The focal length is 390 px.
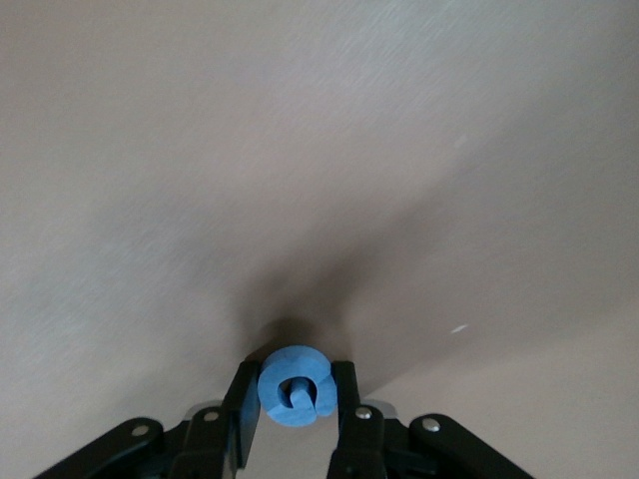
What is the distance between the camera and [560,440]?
16.4cm

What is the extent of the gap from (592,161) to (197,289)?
155mm

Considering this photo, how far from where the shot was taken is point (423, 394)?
160 millimetres

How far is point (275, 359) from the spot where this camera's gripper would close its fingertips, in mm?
23

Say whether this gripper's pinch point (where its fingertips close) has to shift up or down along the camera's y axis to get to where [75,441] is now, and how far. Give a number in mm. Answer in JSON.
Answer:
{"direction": "down", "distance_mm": 28}

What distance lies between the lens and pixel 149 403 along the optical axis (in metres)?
0.16

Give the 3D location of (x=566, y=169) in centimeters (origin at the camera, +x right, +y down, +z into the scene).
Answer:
(8.9, -2.6, 13.9)

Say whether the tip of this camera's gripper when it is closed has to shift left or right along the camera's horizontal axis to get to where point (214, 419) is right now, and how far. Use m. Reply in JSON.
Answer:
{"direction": "left", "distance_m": 0.021}

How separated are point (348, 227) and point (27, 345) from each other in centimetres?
14.1

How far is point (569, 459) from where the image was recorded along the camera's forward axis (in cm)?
16.7

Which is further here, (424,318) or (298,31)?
(424,318)

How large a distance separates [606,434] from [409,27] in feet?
0.60

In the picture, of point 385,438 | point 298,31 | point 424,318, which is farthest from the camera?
point 424,318

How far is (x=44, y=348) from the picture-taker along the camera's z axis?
0.16 metres

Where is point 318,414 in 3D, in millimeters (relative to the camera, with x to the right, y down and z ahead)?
(-2, 73, 163)

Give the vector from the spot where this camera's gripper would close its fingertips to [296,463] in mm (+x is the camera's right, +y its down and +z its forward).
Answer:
(-1, 38, 5)

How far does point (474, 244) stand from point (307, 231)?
0.06m

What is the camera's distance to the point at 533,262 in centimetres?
14.7

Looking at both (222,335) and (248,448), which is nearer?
(248,448)

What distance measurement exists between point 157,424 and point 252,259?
63 mm

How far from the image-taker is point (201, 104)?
0.14 metres

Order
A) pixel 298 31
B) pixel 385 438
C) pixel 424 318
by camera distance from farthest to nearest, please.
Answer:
pixel 424 318
pixel 298 31
pixel 385 438

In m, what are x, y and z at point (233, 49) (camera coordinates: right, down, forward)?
(-0.030, -0.066, 0.132)

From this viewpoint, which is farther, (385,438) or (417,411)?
(417,411)

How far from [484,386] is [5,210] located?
20.2cm

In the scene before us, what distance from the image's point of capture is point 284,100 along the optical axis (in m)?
0.14

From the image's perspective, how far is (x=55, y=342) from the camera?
0.517 ft
